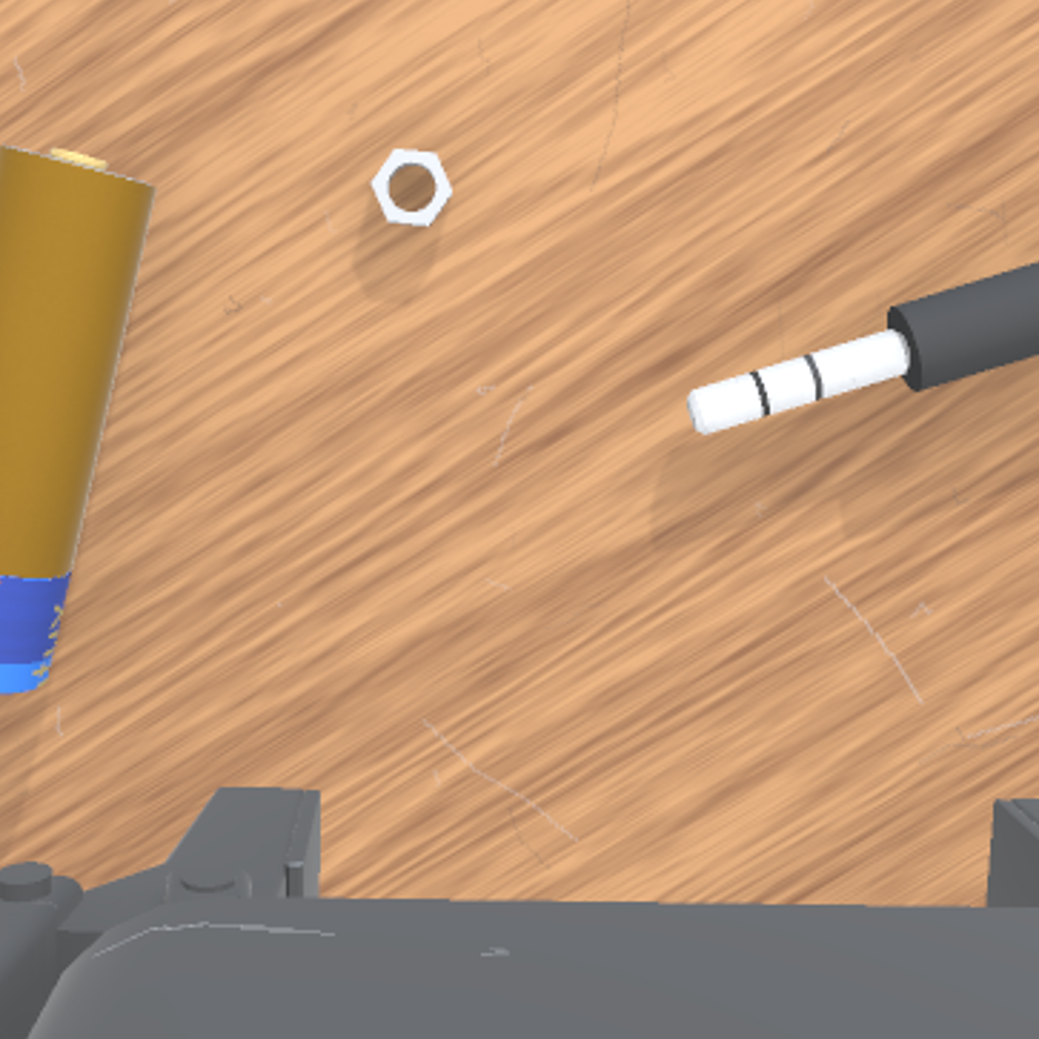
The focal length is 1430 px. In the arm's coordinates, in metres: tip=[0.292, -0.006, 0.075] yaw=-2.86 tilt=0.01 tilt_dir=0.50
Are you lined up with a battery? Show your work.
Battery: at (21, 419)
Going straight down, the gripper lands at: (594, 689)
Offset right in the picture ~ -0.077 m
Offset up in the picture ~ 0.040 m
Picture right, in the arm's axes = (cos(yaw), sin(yaw)) = (cos(-2.86), sin(-2.86)) = (-0.961, -0.278)
Picture up, in the arm's axes = (-sin(yaw), cos(yaw)) = (0.278, -0.961)
Move = offset right * picture right + offset up * picture up = -0.077 * (-0.961, -0.278) + 0.040 * (0.278, -0.961) = (0.085, -0.017) m
Target = tip + move = (0.292, -0.006) + (0.085, -0.017) = (0.377, -0.023) m
Length of the move = sqrt(0.085**2 + (-0.017)**2) = 0.087 m
Lined up (within 0.02 m)? 0.087 >= 0.02, so no
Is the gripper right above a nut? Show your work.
Nut: at (430, 167)
Going straight down, the gripper lands at: (594, 689)
Offset right in the picture ~ -0.025 m
Offset up in the picture ~ 0.074 m
Picture right, in the arm's axes = (cos(yaw), sin(yaw)) = (cos(-2.86), sin(-2.86)) = (-0.961, -0.278)
Picture up, in the arm's axes = (-sin(yaw), cos(yaw)) = (0.278, -0.961)
Move = offset right * picture right + offset up * picture up = -0.025 * (-0.961, -0.278) + 0.074 * (0.278, -0.961) = (0.045, -0.064) m
Target = tip + move = (0.292, -0.006) + (0.045, -0.064) = (0.337, -0.070) m
Length of the move = sqrt(0.045**2 + (-0.064)**2) = 0.078 m
Lined up (within 0.02 m)? 0.078 >= 0.02, so no
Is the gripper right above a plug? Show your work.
Plug: at (974, 327)
Going straight down, the gripper lands at: (594, 689)
Offset right in the picture ~ 0.047 m
Offset up in the picture ~ 0.054 m
Picture right, in the arm's axes = (cos(yaw), sin(yaw)) = (cos(-2.86), sin(-2.86)) = (-0.961, -0.278)
Picture up, in the arm's axes = (-sin(yaw), cos(yaw)) = (0.278, -0.961)
Move = offset right * picture right + offset up * picture up = 0.047 * (-0.961, -0.278) + 0.054 * (0.278, -0.961) = (-0.030, -0.065) m
Target = tip + move = (0.292, -0.006) + (-0.030, -0.065) = (0.262, -0.071) m
Length of the move = sqrt((-0.030)**2 + (-0.065)**2) = 0.072 m
Lined up (within 0.02 m)? 0.072 >= 0.02, so no
